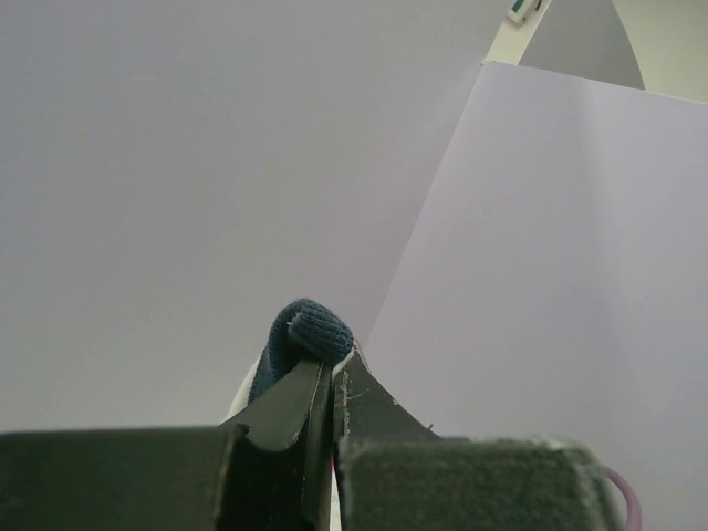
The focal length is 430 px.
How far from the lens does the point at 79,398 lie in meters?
0.564

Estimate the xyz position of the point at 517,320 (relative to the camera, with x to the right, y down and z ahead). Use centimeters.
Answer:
(30.1, 9.9, 83.1)

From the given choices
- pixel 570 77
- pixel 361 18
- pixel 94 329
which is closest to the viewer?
pixel 94 329

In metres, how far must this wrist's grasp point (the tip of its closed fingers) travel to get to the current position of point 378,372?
0.920

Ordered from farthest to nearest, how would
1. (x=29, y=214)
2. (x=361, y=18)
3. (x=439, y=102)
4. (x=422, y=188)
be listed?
(x=422, y=188) > (x=439, y=102) > (x=361, y=18) > (x=29, y=214)

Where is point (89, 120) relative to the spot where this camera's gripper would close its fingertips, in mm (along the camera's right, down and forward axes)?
(-276, -180, 297)

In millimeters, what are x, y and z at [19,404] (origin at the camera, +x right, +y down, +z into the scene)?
(-409, 162, 510)

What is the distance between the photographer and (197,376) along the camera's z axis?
2.296 ft

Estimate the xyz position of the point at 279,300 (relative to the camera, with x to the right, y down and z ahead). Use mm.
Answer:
(-145, 55, 768)

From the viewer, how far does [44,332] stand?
49.4cm

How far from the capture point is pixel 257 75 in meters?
0.563

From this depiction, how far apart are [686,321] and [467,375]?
393 millimetres

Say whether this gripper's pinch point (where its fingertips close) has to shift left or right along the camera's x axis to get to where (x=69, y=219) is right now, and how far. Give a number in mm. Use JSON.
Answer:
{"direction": "left", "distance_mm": 312}

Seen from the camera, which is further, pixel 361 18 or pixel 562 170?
pixel 562 170

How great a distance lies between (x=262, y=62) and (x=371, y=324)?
2.124ft

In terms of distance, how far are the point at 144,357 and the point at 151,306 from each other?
8.4cm

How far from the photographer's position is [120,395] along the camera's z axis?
1.995 feet

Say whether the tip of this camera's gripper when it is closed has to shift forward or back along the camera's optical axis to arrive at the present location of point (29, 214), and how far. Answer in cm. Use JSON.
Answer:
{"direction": "forward", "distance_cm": 29.1}

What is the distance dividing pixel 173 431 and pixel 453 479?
0.84 inches

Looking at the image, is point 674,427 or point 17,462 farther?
point 674,427

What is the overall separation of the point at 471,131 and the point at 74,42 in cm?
70.2

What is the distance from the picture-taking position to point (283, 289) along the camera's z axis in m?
0.765

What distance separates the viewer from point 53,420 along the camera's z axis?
552 millimetres

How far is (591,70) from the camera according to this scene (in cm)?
119.7

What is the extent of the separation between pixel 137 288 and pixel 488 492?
23.88 inches

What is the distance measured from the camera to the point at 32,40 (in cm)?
38.9

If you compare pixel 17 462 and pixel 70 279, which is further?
pixel 70 279
